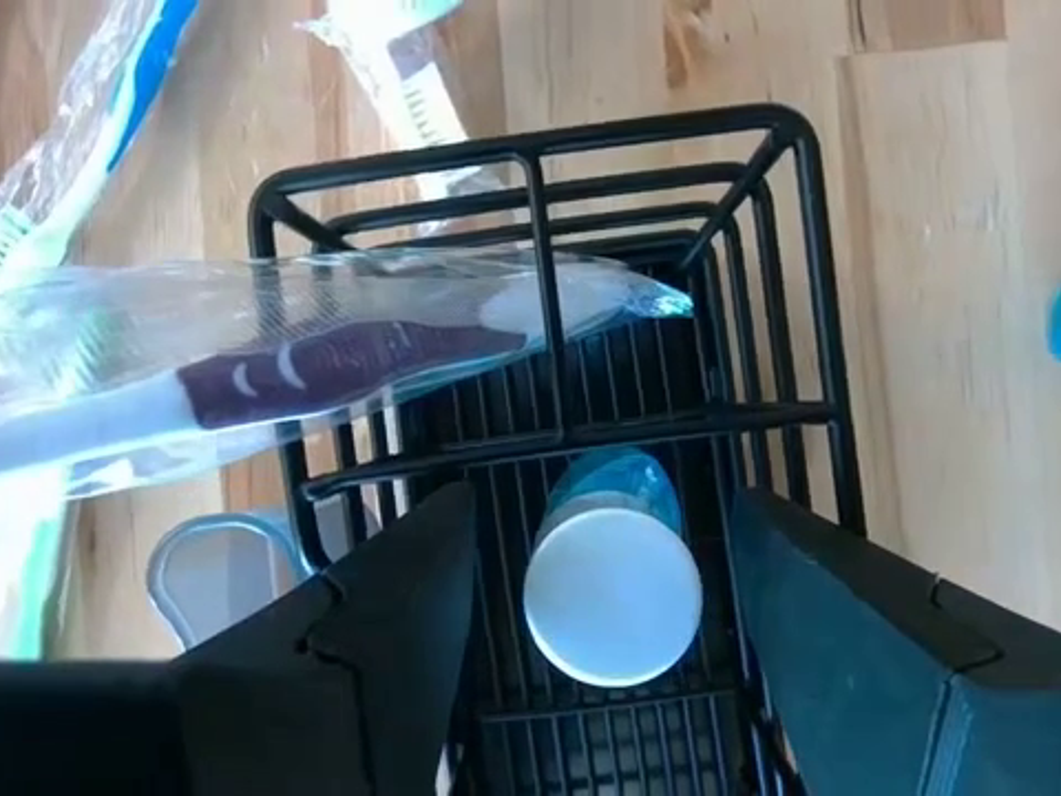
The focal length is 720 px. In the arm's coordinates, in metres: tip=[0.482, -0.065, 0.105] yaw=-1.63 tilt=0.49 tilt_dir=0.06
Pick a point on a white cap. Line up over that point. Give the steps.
White cap: at (615, 595)
Going straight down, the gripper lands at: (605, 529)
Error right in the picture ≈ 0.000 m
Error up in the picture ≈ -0.006 m
Picture right, in the arm's axes = (cos(yaw), sin(yaw)) = (cos(-1.63), sin(-1.63)) = (-0.059, -0.998)
Picture up, in the arm's axes = (-sin(yaw), cos(yaw)) = (0.998, -0.059)
Move = error right × picture right + error up × picture up = 0.000 × (-0.059, -0.998) + (-0.006) × (0.998, -0.059) = (-0.006, 0.000) m
New position = tip + move = (0.482, -0.065) + (-0.006, 0.000) = (0.476, -0.065) m
Length of the move = √((-0.006)² + 0.000²) = 0.006 m
Lined up already (within 0.02 m)? 0.006 < 0.02, so yes
